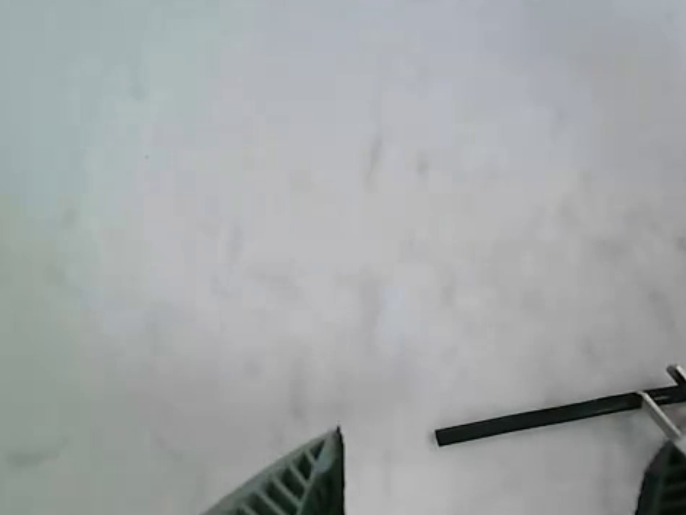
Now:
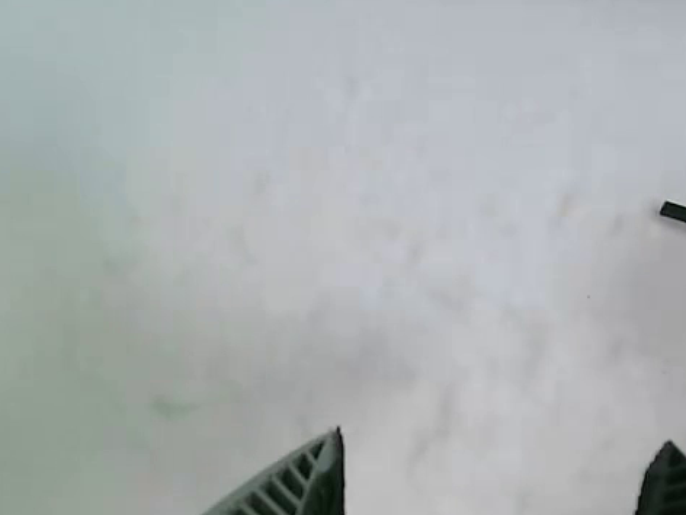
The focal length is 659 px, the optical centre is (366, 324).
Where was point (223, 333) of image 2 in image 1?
[68, 366]
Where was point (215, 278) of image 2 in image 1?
[49, 314]
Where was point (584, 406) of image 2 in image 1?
[433, 345]
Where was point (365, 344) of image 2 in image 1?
[209, 340]
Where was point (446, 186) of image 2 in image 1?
[254, 166]
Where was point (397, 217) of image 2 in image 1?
[213, 209]
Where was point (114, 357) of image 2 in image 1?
out of view
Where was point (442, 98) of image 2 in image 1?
[230, 79]
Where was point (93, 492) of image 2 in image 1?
out of view
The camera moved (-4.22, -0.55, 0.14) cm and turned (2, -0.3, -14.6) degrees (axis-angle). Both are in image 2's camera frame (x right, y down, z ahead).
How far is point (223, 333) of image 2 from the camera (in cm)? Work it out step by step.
Match in image 1: (68, 366)
Lens distortion: small
Corrected for the turn = (68, 366) rotated by (-2, 0.3, 14.6) degrees = (68, 313)
Disparity in x = 68 - 223 = -155 px
Pixels from centre = 68 - 366 = -298 px
Depth = (focal length × move right - pixels from centre × move ahead) / disparity = (659 × (-4.22) - (-298) × 0.14) / (-155) = (-2780.98 - (-41.72)) / (-155) = -2739.26 / (-155) = 17.7 cm
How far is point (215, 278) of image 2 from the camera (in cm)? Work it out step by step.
Match in image 1: (49, 314)
Lens distortion: small
Corrected for the turn = (49, 314) rotated by (-2, 0.3, 14.6) degrees = (64, 258)
Disparity in x = 64 - 215 = -151 px
Pixels from centre = 64 - 366 = -302 px
Depth = (focal length × move right - pixels from centre × move ahead) / disparity = (659 × (-4.22) - (-302) × 0.14) / (-151) = (-2780.98 - (-42.28)) / (-151) = -2738.7 / (-151) = 18.1 cm
